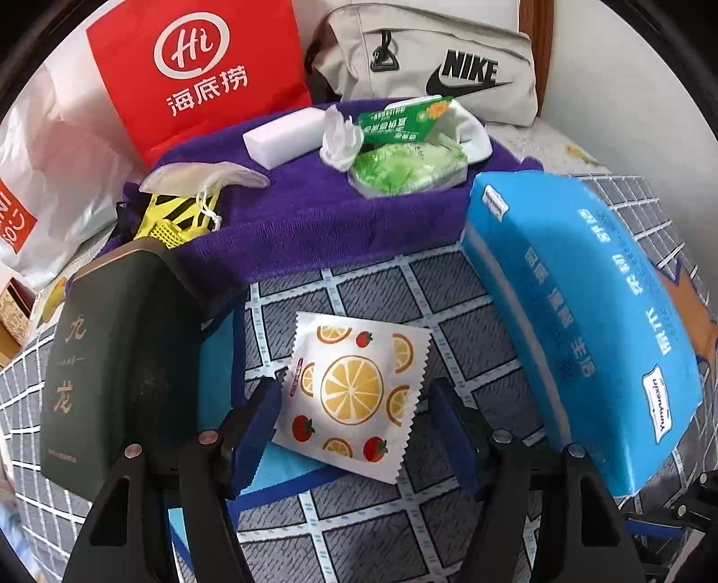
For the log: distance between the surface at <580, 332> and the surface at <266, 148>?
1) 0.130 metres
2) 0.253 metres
2
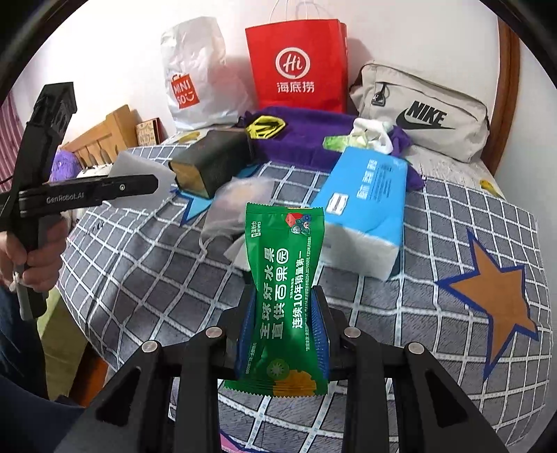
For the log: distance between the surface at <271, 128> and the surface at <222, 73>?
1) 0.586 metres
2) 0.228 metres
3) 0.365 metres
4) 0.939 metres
2
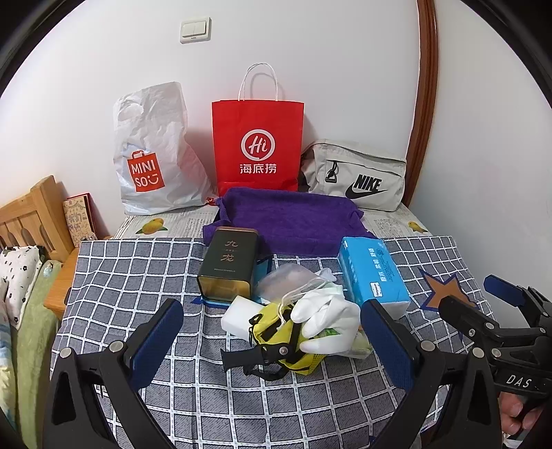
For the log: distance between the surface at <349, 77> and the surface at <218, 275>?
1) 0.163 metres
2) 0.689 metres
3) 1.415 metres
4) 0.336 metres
2
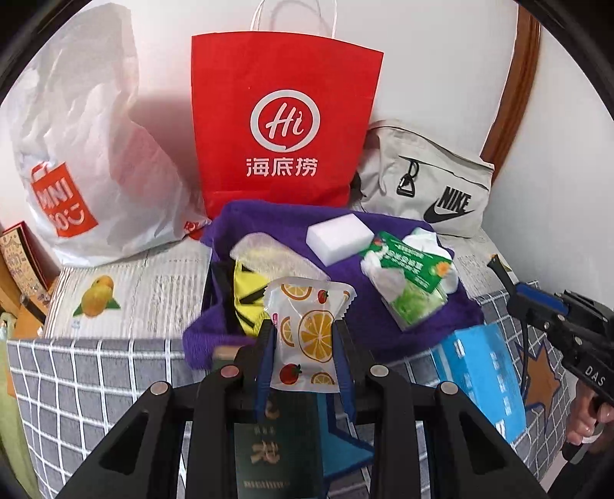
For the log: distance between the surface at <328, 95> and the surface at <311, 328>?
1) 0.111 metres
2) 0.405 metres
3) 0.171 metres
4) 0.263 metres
4
